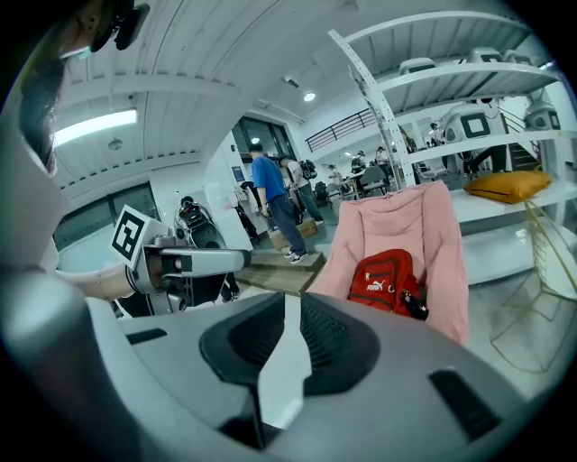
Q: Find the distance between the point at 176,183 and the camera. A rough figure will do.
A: 2.1 m.
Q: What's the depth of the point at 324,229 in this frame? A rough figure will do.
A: 2.4 m.
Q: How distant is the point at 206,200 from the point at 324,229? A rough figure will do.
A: 2.3 m.
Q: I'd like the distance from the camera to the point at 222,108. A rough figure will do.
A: 1.6 m.
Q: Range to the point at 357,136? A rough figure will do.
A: 4.7 m.
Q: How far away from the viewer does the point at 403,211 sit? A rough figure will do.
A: 0.6 m.
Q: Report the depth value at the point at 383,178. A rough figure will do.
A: 2.1 m.
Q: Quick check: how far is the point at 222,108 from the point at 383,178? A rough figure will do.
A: 3.0 m.
